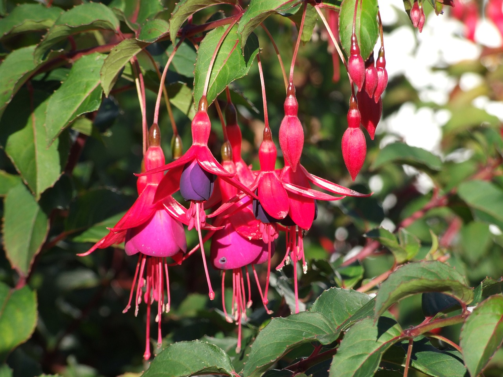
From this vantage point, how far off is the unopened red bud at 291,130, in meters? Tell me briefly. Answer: 0.239 metres.
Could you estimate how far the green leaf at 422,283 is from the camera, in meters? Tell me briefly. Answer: 0.212 metres from the camera.
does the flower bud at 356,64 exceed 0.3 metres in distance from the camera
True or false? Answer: false
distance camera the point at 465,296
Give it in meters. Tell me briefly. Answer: Somewhere near 0.227 metres.
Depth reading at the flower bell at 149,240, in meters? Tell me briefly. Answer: 0.242 metres, roughly.
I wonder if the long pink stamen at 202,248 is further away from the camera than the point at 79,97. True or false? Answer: false
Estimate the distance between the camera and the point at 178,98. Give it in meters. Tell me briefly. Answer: About 0.305 metres.
